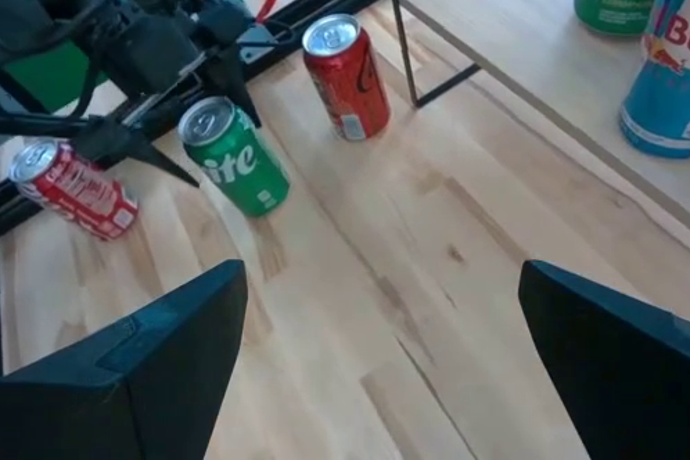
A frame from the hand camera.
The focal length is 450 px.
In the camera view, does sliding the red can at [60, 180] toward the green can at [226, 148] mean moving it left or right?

right

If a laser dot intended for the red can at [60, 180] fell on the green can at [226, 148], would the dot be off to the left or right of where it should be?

right

